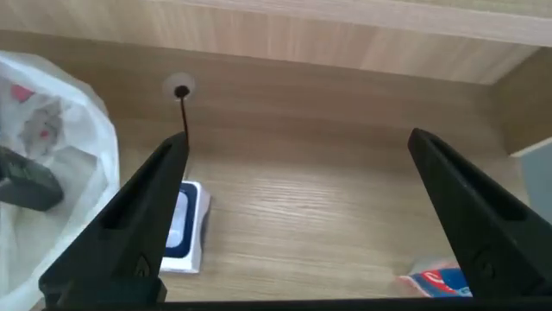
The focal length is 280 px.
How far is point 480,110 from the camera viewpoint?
519 millimetres

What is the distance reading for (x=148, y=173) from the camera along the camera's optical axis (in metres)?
0.09

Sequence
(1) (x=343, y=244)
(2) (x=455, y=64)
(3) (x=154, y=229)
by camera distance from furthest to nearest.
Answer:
1. (2) (x=455, y=64)
2. (1) (x=343, y=244)
3. (3) (x=154, y=229)

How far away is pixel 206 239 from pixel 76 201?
0.20 m

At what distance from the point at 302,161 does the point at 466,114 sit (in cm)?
32.2

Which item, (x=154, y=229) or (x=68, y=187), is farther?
(x=68, y=187)

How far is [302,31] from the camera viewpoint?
45.6cm

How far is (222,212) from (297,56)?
30.0 centimetres

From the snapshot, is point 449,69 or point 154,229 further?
point 449,69

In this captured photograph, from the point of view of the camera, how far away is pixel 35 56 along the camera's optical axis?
1.257 feet

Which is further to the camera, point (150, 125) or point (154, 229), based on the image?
point (150, 125)

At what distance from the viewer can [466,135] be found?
1.629 feet

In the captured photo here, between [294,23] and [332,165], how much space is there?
0.23 meters

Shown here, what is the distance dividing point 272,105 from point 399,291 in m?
0.34

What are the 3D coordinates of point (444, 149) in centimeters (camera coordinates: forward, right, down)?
(10.1, 6.1, -0.2)

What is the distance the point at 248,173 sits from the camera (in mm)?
443

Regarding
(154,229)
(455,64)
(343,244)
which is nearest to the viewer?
(154,229)

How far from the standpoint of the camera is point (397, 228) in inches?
16.72

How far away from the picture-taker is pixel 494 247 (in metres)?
0.07

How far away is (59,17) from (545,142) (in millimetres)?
802

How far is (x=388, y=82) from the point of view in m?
0.53

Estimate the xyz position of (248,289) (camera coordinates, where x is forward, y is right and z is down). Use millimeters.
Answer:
(377, -35, 181)

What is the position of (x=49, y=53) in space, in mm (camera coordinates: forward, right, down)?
(502, -403, -180)
